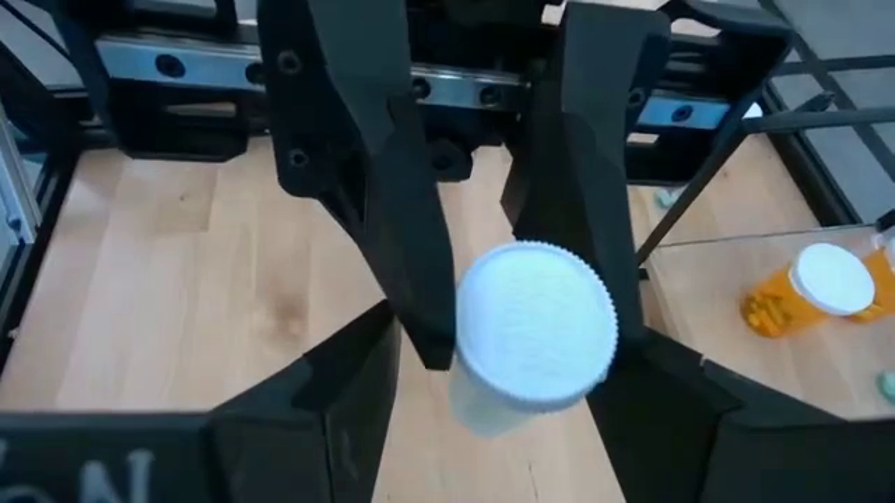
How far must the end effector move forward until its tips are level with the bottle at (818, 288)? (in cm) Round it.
15

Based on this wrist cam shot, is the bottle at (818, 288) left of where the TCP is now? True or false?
False.

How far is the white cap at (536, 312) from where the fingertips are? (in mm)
44

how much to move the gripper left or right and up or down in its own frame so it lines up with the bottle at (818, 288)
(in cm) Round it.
21 to the right, 6 down

